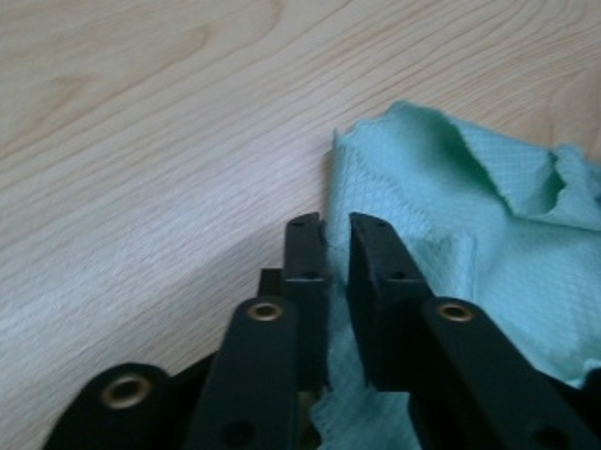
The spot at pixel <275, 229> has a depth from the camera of 120 millimetres.
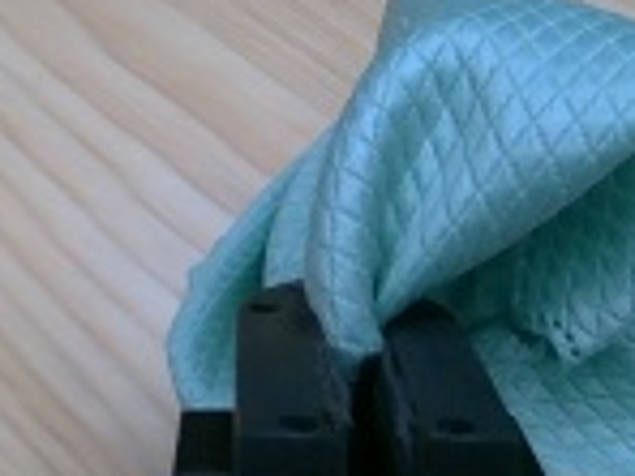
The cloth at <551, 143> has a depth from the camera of 93 millimetres.
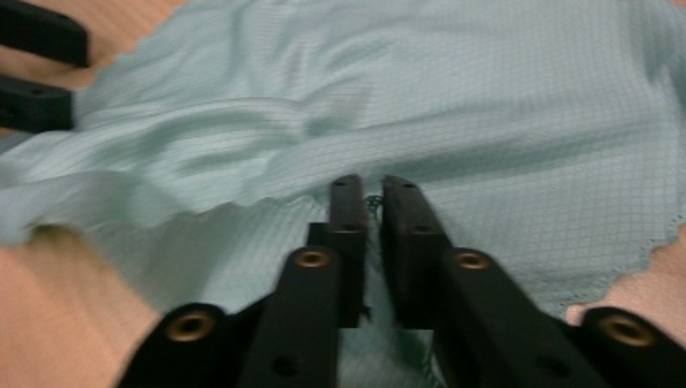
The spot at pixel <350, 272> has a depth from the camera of 76 millimetres.
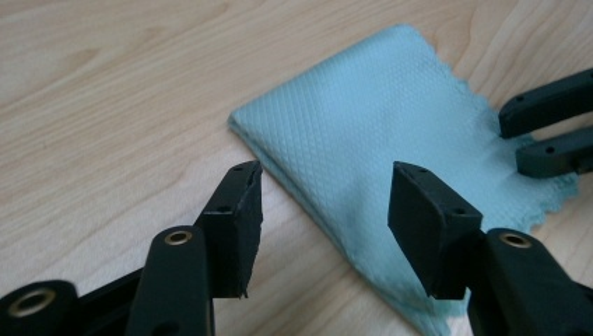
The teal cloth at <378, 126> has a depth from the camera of 152 millimetres.
